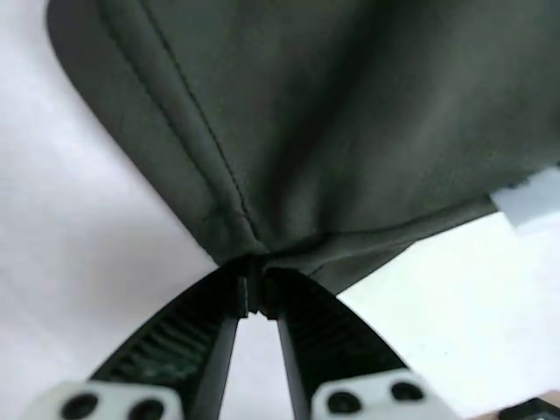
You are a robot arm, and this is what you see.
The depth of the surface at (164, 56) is 9.3 cm.
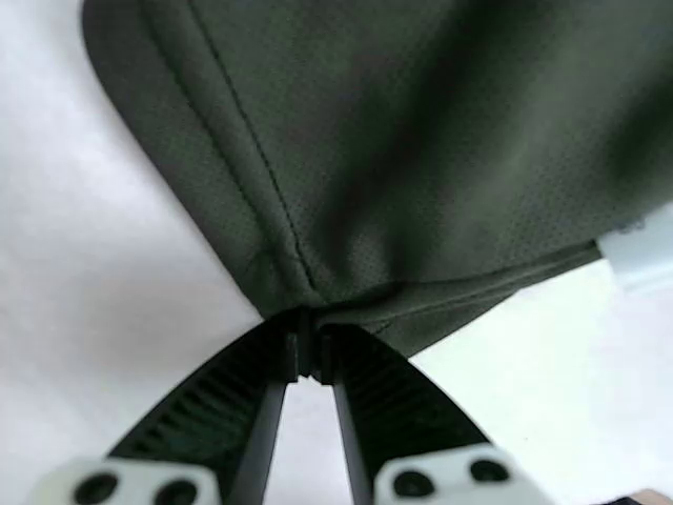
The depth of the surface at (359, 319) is 11.6 cm.
